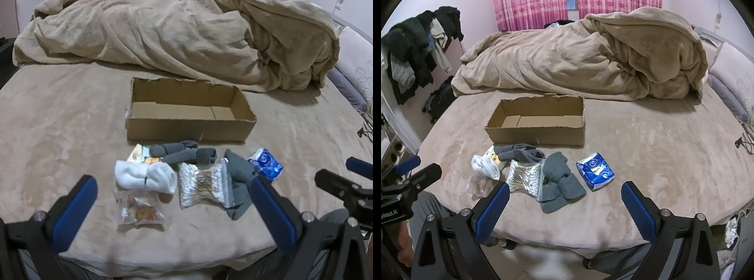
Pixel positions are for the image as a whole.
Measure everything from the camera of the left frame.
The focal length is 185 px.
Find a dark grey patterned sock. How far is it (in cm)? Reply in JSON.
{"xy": [183, 155], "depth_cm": 30.0}
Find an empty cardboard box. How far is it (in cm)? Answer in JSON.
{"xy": [189, 130], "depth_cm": 33.8}
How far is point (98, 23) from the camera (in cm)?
45.5
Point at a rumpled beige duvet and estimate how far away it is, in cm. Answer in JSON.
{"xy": [174, 33], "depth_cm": 47.5}
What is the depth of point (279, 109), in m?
0.523
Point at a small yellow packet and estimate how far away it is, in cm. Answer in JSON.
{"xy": [139, 153], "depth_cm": 30.5}
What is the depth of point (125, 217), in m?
0.225
